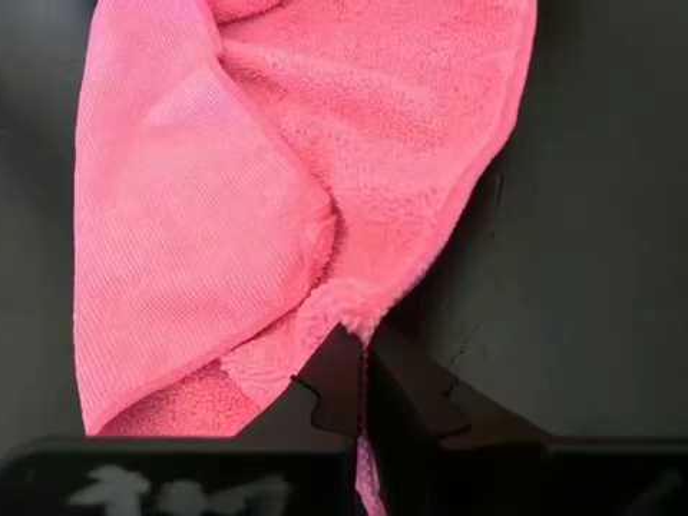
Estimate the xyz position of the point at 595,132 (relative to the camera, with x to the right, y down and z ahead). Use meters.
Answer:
(0.099, -0.049, 0.190)

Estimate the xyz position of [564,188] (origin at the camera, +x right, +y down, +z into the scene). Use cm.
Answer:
(8.4, -2.7, 18.4)

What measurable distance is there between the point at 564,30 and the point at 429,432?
0.211 meters

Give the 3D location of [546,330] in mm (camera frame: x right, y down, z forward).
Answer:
(70, 25, 166)

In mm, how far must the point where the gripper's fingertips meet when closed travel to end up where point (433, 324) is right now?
69

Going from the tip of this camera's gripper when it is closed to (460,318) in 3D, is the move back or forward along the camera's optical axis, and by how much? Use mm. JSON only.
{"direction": "forward", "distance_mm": 62}

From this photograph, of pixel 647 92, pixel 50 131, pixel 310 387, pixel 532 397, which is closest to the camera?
pixel 310 387

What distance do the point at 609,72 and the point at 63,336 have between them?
258 millimetres

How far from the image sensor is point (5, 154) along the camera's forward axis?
244 mm

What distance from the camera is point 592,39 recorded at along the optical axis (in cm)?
20.7

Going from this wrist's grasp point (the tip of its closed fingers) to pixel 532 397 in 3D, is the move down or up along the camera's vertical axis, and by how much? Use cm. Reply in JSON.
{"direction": "down", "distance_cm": 2.7}

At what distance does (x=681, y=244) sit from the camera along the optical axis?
16.9 centimetres

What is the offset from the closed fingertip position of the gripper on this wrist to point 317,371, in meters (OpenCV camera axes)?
(-0.008, 0.000, -0.033)

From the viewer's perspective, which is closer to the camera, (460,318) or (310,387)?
(310,387)

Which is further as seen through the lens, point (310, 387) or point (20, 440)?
point (20, 440)

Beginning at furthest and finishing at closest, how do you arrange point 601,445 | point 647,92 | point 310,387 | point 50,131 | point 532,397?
point 50,131 → point 647,92 → point 532,397 → point 310,387 → point 601,445

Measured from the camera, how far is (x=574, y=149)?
189 millimetres

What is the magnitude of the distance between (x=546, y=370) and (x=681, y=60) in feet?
0.456

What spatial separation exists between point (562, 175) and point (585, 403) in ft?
0.279

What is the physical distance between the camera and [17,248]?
219 mm

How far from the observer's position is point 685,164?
0.179 m

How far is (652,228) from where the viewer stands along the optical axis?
0.173m

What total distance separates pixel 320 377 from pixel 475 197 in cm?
13.4

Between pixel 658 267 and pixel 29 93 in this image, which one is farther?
pixel 29 93

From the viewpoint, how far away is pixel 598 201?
0.180 m

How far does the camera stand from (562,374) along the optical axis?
6.28 inches
